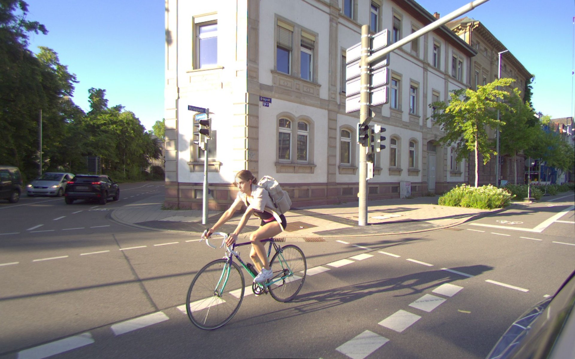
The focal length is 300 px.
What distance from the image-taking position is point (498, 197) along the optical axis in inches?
584

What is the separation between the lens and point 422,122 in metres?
20.9

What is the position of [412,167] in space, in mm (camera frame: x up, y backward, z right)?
(561, -20315, 8792)

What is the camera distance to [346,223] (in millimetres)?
9519

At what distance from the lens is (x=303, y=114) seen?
13257 mm

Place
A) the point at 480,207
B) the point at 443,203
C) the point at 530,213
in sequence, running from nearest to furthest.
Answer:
the point at 530,213, the point at 480,207, the point at 443,203

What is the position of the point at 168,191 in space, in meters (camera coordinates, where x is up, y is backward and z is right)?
(-0.63, -12.52, -4.85)

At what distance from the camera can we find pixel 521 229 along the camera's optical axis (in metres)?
8.75

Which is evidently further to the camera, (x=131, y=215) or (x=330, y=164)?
(x=330, y=164)

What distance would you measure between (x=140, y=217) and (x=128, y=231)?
2.45 meters

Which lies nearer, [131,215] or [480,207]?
[131,215]

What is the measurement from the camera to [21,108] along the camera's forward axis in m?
27.1

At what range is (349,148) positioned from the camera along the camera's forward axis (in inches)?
638

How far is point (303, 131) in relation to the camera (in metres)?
13.5

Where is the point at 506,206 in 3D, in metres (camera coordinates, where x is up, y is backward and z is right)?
(-1.48, -15.03, 11.26)

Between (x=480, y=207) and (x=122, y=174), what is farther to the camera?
(x=122, y=174)

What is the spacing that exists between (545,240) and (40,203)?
65.0 ft

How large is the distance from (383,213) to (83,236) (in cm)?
989

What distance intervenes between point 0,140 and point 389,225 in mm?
34054

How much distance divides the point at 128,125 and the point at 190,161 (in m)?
44.2

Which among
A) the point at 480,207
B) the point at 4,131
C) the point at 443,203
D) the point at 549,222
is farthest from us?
the point at 4,131

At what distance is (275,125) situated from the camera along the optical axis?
40.2 feet

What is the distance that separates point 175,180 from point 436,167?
1973cm
